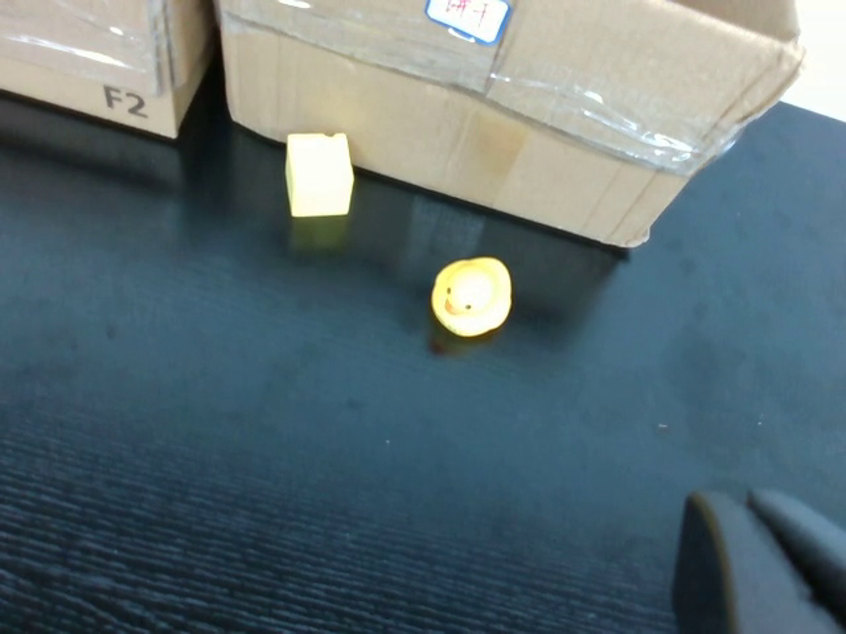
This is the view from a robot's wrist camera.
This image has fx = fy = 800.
**Question:** For a two-finger grasp, how wide is the yellow rubber duck @ column 471, row 293 (inches)?
**Answer:** About 2 inches.

**Question:** what depth is the yellow rubber duck @ column 471, row 293 at
I need it in inches.
**Answer:** About 18 inches.

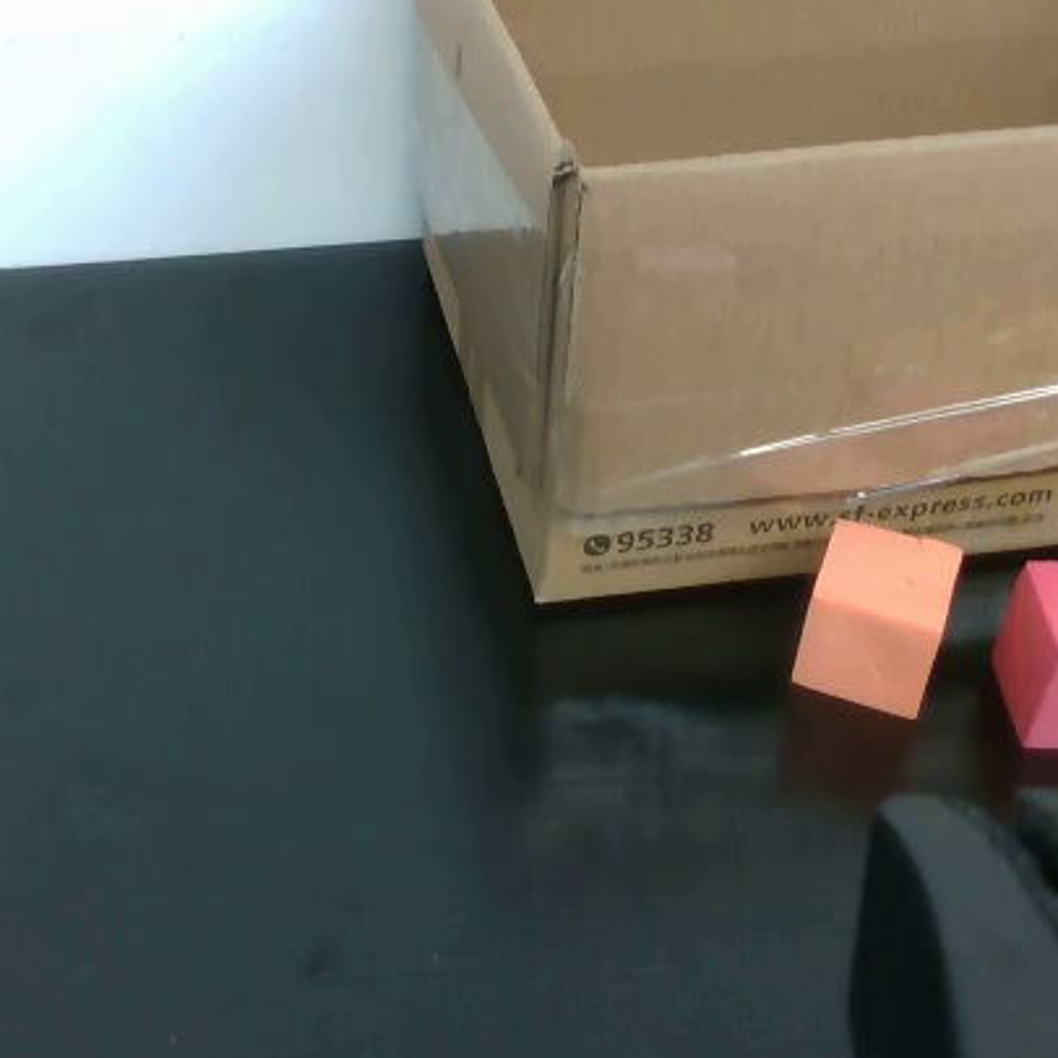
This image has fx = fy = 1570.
**Question:** what depth is the orange cube @ column 876, row 621 at
I need it in inches.
**Answer:** About 17 inches.

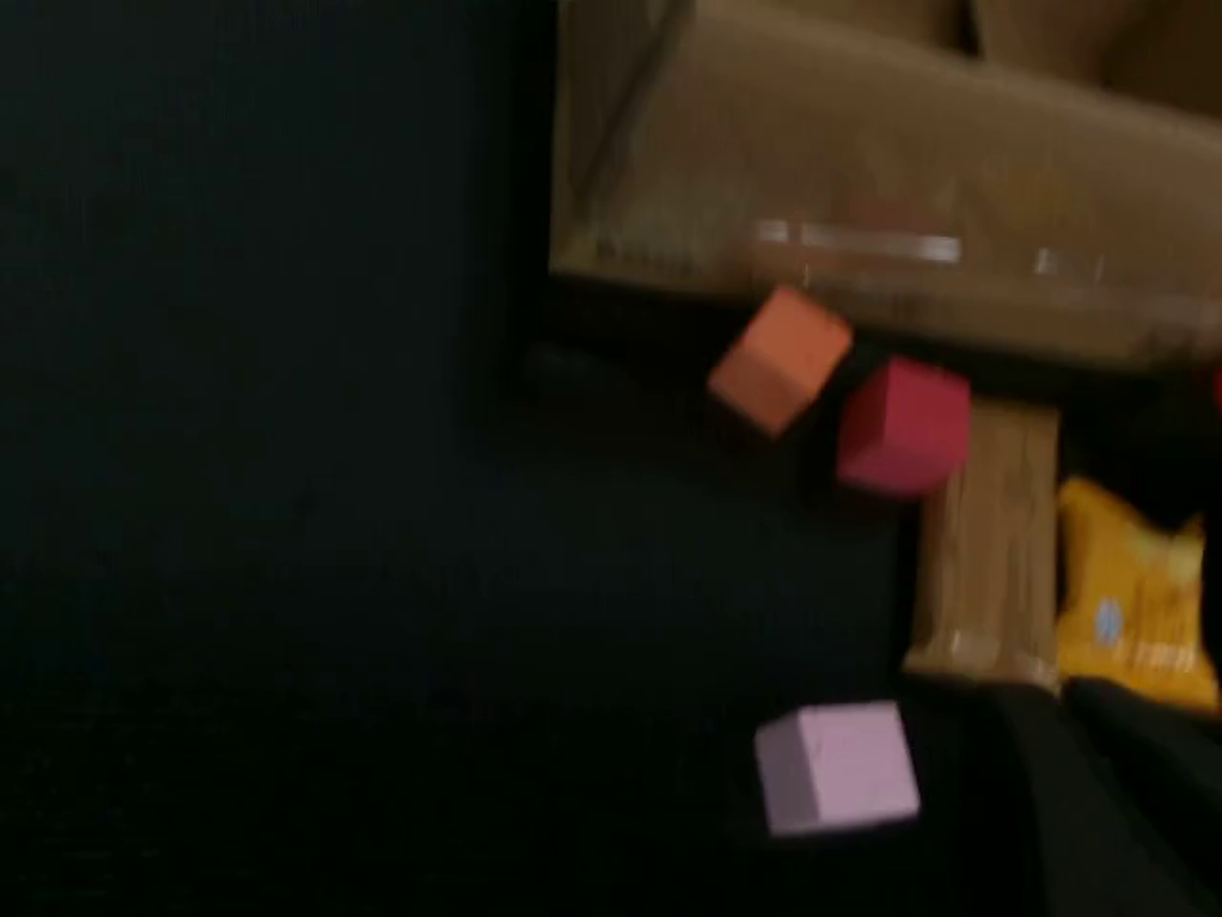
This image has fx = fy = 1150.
**Question:** what depth is the orange cube @ column 770, row 377 at
I need it in inches.
**Answer:** About 17 inches.

